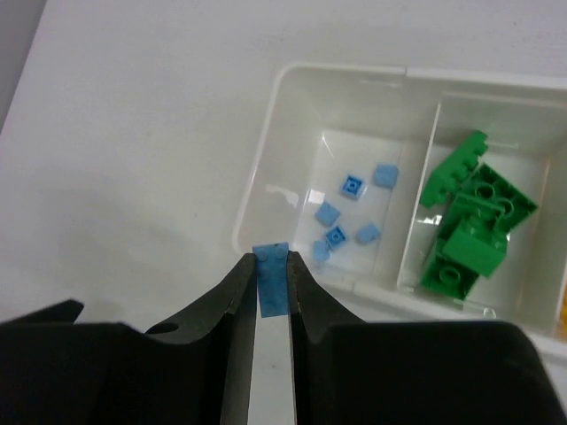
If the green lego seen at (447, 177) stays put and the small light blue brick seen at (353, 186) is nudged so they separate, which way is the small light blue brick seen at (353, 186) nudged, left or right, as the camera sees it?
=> left
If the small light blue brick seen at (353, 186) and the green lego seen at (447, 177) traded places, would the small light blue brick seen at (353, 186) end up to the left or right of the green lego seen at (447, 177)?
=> right
